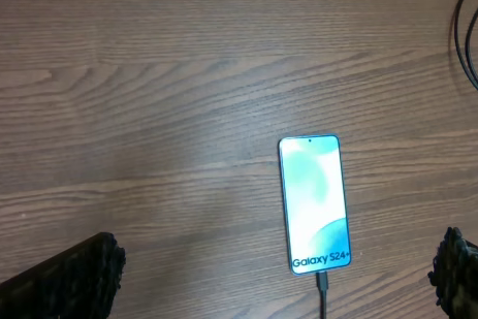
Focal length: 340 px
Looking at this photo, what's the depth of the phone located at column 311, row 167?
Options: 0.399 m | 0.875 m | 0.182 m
0.399 m

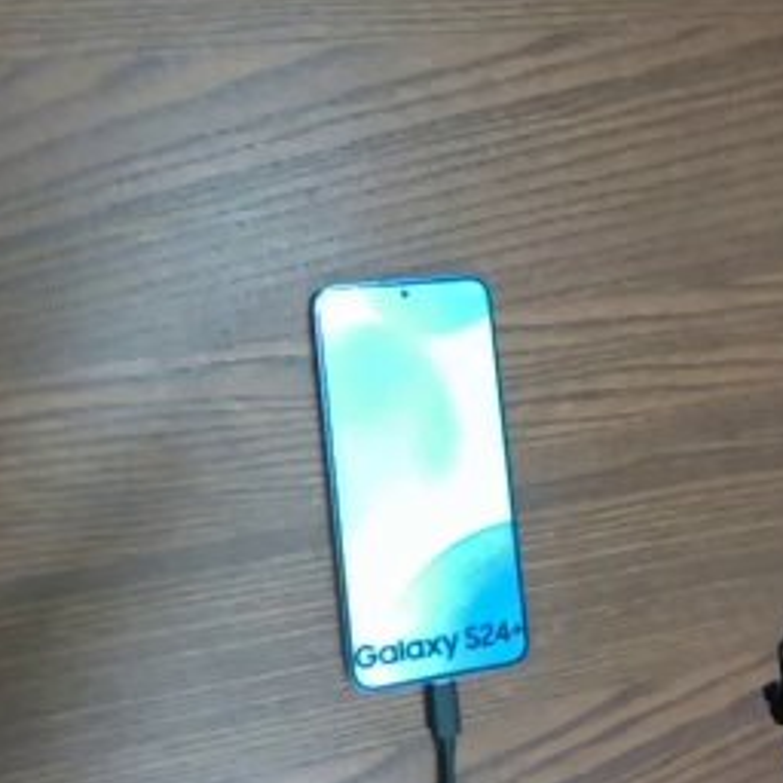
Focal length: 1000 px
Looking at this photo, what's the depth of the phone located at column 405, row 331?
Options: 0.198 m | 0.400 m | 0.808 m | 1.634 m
0.400 m

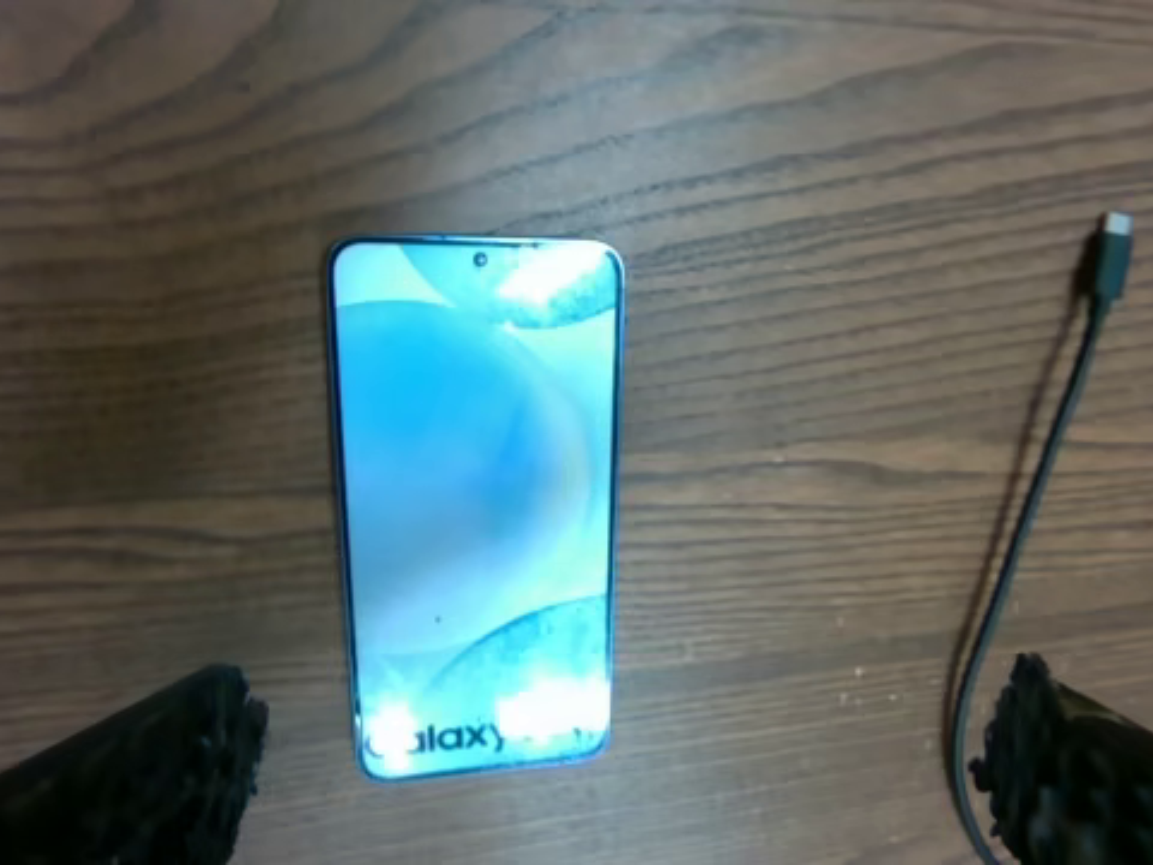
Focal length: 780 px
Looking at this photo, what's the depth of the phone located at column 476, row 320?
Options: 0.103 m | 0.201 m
0.201 m

